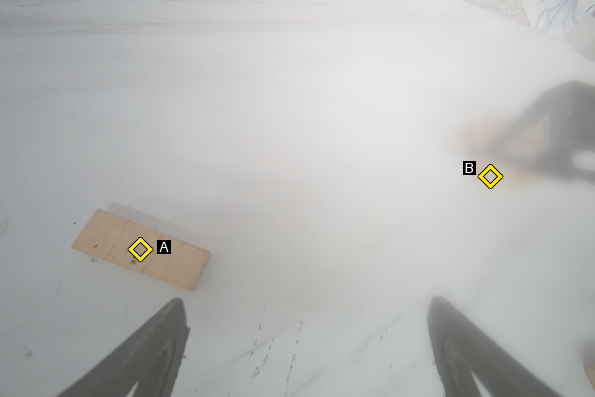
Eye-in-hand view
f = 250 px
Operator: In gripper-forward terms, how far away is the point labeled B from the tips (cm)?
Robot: 17.5 centimeters
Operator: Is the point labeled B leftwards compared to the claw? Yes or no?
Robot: no
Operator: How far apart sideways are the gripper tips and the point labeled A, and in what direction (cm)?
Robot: left by 10.5 centimeters
